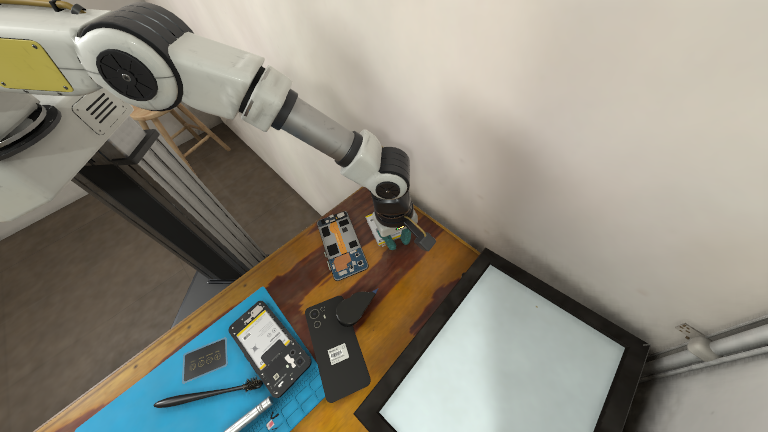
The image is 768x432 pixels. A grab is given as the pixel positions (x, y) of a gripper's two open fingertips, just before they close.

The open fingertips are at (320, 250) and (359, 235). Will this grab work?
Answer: Yes

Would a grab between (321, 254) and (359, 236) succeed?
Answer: Yes

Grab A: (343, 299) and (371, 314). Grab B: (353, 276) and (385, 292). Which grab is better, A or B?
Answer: A

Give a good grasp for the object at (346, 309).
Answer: [[341, 327], [367, 290]]

